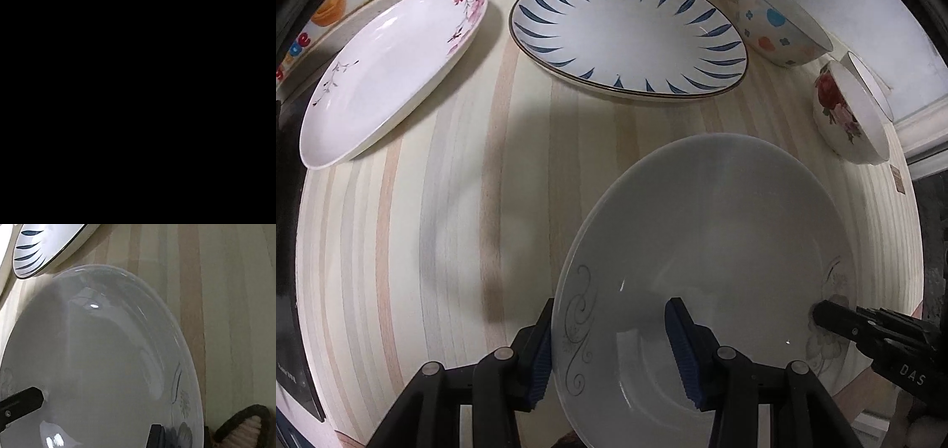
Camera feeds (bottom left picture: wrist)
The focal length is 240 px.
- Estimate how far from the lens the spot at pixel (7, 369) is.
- Approx. 19.6 centimetres.
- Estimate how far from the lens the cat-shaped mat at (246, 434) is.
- Approx. 10.4 centimetres.
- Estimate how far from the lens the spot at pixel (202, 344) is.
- Approx. 13.0 centimetres.
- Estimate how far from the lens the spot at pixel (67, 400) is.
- Approx. 17.6 centimetres.
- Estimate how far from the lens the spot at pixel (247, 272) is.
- Approx. 12.4 centimetres.
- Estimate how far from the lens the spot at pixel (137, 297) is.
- Approx. 13.2 centimetres.
